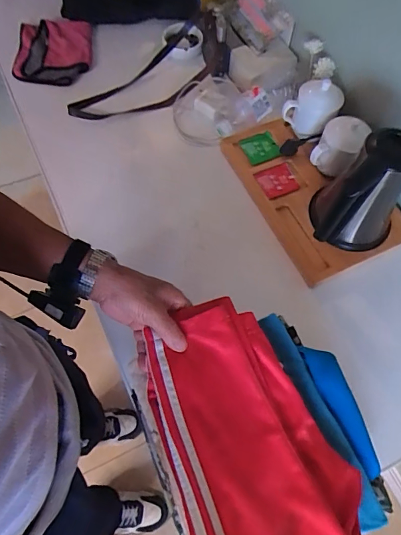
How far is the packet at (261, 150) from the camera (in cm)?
85.7
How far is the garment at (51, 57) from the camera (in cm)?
97.0
